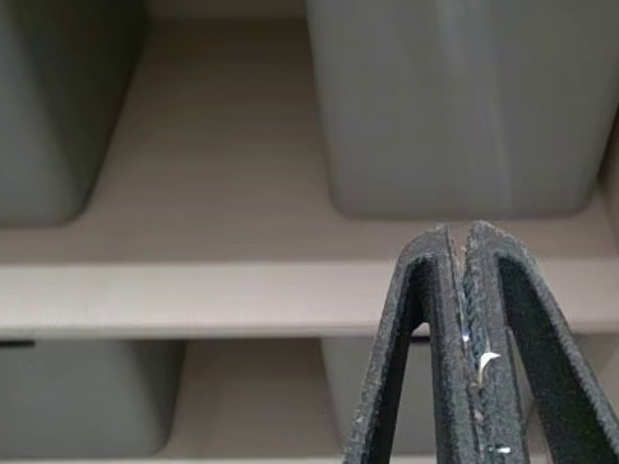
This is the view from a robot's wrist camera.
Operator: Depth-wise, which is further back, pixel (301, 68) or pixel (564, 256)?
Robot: Pixel (301, 68)
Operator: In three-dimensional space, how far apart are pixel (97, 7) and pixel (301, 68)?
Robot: Roughly 8.5 inches
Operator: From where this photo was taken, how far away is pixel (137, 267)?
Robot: Roughly 27.9 inches
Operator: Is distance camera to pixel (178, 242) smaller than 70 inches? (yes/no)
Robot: Yes
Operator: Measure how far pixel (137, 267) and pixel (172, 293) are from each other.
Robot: Roughly 1.8 inches
